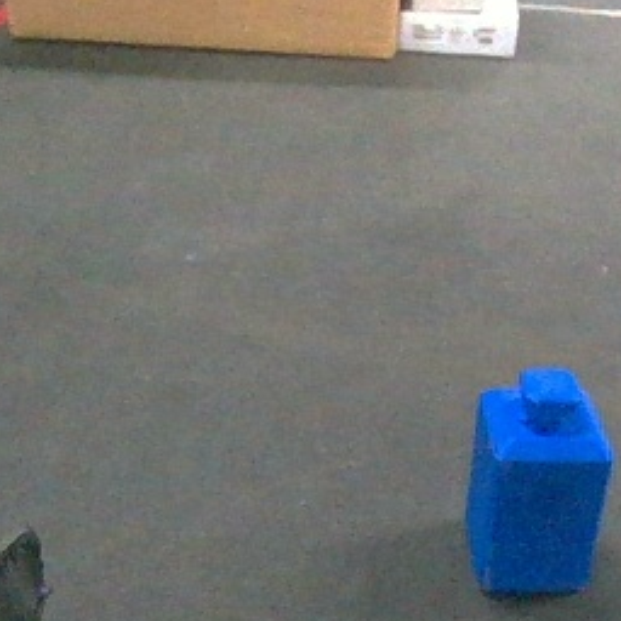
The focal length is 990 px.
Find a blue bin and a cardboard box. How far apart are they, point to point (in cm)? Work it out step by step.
Blue bin: at (544, 452), depth ≈ 36.8 cm
Cardboard box: at (474, 35), depth ≈ 115.6 cm
Gap across the image ≈ 43.2 cm
Depth gap = 115.6 - 36.8 = 78.8 cm
Straight-line distance = sqrt(gap across the image^2 + depth gap^2) = sqrt(43.2^2 + 78.8^2) = 89.9 cm
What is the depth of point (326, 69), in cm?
109.0
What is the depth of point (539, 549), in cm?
39.0
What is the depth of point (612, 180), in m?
0.83
